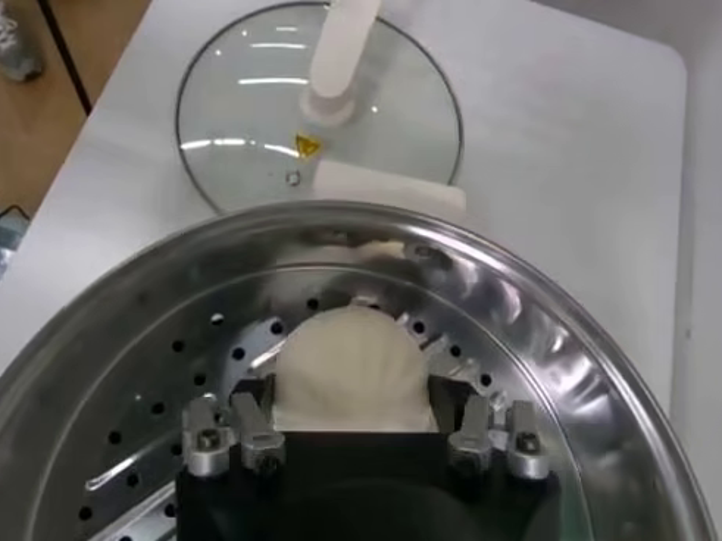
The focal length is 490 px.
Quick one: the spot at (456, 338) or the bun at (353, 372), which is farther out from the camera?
the spot at (456, 338)
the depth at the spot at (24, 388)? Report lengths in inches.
6.9 in
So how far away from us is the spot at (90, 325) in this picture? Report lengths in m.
0.191 m
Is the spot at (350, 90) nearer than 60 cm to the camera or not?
yes
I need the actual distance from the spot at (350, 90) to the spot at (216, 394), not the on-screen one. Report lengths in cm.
29.7 cm
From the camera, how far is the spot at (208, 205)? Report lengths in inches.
17.4 in
